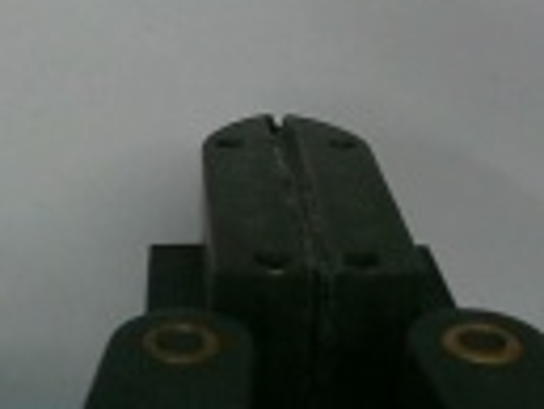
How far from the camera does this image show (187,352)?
0.245 ft

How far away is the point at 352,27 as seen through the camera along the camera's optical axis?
132 millimetres

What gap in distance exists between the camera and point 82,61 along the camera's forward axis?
4.89 inches

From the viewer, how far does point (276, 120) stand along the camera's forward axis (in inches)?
5.02

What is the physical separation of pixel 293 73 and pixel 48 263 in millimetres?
43

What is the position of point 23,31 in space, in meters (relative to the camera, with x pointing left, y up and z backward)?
(0.035, 0.024, -0.124)

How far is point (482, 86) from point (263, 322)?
67 millimetres

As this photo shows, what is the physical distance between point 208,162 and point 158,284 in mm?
15

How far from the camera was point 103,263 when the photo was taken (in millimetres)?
113

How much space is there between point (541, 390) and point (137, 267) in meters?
0.053

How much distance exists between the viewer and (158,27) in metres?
0.127

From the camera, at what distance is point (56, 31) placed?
0.124 m

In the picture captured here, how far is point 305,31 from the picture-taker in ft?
0.428

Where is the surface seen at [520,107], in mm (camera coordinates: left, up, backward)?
(-35, 14, -133)

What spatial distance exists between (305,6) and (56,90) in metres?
0.038

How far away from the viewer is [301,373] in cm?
8.2

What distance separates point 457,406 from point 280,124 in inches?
2.47

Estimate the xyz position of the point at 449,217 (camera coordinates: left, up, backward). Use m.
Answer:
(-0.024, -0.002, -0.131)
